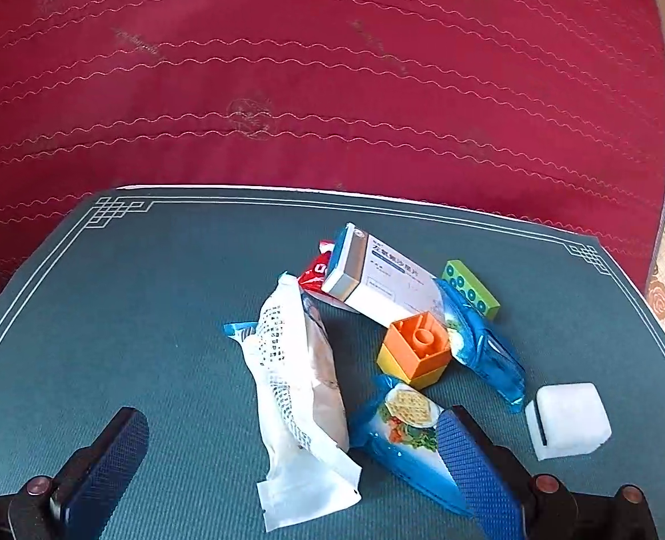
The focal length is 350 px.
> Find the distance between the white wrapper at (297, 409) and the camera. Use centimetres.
14.9 centimetres
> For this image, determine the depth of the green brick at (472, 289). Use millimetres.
266 millimetres
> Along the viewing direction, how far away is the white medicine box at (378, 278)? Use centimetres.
23.1 centimetres
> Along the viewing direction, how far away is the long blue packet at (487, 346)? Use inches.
6.9 inches
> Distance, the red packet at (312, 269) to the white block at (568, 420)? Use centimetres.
21.4 centimetres
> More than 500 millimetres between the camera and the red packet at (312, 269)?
No
